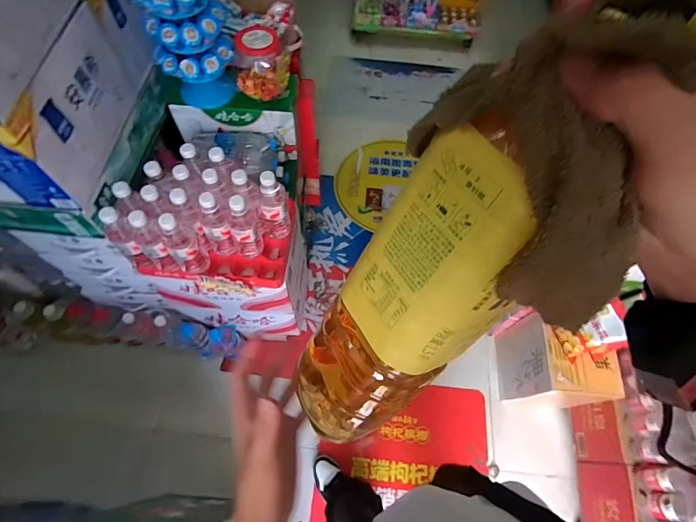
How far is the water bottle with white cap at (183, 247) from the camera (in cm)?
86.6
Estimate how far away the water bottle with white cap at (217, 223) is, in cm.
89.4
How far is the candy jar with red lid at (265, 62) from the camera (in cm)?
98.4
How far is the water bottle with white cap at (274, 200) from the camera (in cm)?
90.9
